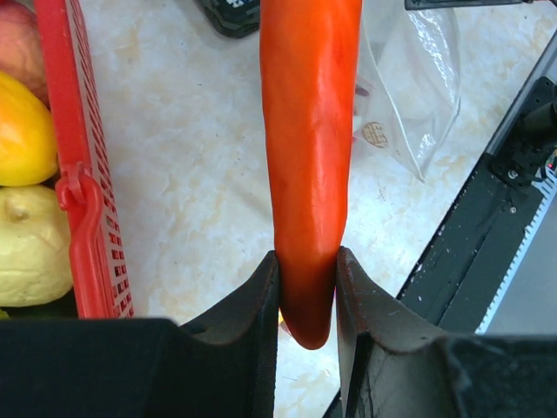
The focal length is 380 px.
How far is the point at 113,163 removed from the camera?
0.442m

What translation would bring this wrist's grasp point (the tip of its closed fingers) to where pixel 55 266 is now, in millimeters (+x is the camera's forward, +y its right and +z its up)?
(79, -141, -14)

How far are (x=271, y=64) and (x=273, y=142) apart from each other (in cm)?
2.9

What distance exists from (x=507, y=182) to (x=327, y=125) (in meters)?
0.503

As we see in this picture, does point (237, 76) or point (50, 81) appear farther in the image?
point (237, 76)

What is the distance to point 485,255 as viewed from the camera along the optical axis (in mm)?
499

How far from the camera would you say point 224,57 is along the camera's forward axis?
48.5cm

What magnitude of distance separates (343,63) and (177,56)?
1.293ft

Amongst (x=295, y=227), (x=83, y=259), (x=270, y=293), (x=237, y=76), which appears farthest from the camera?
(x=237, y=76)

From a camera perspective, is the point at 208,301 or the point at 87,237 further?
the point at 208,301

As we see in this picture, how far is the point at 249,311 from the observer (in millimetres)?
87

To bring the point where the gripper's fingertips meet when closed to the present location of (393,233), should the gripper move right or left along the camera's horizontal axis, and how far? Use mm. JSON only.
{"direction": "right", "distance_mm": 140}

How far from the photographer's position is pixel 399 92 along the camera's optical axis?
30.9cm

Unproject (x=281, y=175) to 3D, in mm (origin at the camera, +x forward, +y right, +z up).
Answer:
(139, 1, 12)

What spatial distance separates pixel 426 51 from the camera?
28.6 cm

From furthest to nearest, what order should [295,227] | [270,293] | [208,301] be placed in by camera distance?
[208,301] → [295,227] → [270,293]

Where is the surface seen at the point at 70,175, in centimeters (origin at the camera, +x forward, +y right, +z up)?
(19.8, -10.4, 1.7)

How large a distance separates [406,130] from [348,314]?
0.255 meters

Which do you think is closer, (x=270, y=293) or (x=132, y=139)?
(x=270, y=293)

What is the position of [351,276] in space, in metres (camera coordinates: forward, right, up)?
(0.111, 0.022, -0.020)

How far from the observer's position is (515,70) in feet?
1.855

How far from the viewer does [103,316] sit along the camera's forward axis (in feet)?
0.641

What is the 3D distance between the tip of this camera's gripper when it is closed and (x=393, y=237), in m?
0.367

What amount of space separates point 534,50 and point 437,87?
44.2 centimetres

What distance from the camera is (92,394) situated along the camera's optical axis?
0.031 metres

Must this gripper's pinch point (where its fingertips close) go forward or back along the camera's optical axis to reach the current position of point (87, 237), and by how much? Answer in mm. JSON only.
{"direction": "forward", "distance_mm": 48}

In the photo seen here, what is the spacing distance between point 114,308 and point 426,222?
16.15 inches
